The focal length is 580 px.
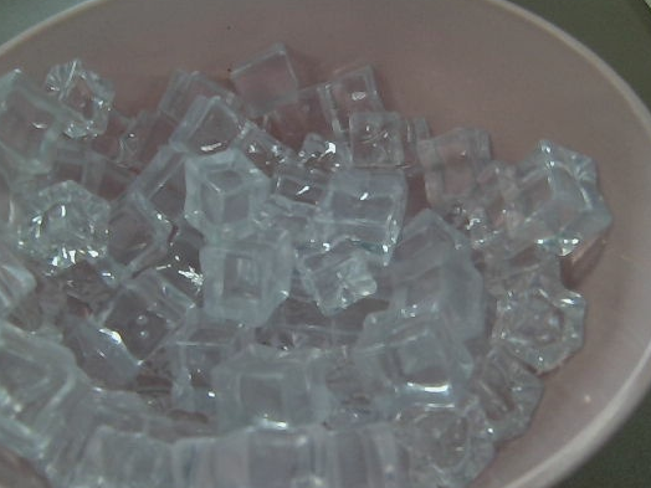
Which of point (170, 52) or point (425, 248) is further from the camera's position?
point (170, 52)

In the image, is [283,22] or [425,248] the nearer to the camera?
[425,248]

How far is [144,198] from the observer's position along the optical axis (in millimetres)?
196

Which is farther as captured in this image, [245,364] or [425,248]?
[425,248]

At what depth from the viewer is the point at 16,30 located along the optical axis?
0.371 metres

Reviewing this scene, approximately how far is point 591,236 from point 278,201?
0.096 meters

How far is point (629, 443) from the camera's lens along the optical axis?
0.200 m

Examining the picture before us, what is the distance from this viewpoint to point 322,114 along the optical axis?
228mm

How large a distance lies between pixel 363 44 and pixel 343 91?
0.062ft

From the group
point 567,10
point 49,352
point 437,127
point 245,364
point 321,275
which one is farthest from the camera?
point 567,10

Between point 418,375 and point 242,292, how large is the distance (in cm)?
5.8

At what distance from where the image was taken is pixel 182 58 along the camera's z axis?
0.230 m

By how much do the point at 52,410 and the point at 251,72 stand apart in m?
0.149

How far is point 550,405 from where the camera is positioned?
145 millimetres

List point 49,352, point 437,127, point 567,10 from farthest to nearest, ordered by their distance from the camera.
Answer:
point 567,10 > point 437,127 > point 49,352

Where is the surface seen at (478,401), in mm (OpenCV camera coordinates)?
(40, 42, 154)

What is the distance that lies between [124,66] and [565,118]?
0.161 metres

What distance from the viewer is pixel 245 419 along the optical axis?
0.150m

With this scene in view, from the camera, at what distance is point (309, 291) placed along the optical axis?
178 mm

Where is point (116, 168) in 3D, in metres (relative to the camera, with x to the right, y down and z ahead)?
(-0.075, -0.027, 0.206)

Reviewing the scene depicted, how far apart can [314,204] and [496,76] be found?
0.247ft

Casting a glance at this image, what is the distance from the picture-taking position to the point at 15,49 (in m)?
0.203

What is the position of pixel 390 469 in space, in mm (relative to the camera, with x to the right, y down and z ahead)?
(14, 48, 122)
